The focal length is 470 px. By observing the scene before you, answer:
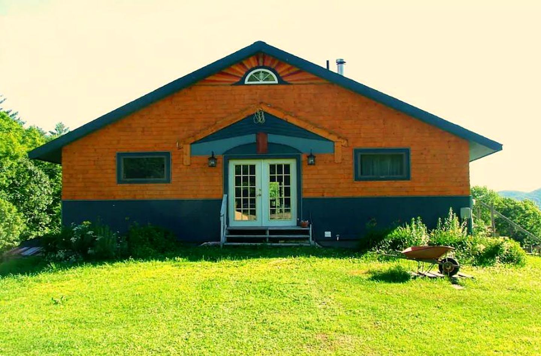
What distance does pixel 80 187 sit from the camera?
1248cm

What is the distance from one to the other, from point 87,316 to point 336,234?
7505 mm

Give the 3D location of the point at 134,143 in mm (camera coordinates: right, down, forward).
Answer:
(-3608, -913, 12461)

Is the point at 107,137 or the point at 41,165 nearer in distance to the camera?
the point at 107,137

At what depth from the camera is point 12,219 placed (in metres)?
10.5

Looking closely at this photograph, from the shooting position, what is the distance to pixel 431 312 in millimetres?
5777

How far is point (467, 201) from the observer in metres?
12.2

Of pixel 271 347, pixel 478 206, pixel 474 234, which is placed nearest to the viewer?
pixel 271 347

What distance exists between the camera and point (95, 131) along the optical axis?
12469mm

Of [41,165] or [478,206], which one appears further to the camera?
[41,165]

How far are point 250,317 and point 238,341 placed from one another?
0.79 meters

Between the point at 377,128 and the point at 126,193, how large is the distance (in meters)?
6.83

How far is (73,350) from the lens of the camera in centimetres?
469

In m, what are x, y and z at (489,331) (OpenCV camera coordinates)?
(2.41, 1.69, 5.16)

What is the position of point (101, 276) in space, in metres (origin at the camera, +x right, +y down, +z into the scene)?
(-2.94, 1.71, 8.16)

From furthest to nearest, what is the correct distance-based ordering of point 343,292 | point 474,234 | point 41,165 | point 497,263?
point 41,165
point 474,234
point 497,263
point 343,292

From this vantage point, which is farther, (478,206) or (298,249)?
(478,206)

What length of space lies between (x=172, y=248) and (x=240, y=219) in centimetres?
219

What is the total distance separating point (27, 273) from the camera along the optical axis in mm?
8742

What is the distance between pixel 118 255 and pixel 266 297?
15.8 feet

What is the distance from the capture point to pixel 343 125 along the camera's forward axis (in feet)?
40.4

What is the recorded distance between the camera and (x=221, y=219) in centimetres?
1162

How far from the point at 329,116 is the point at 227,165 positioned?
9.79ft
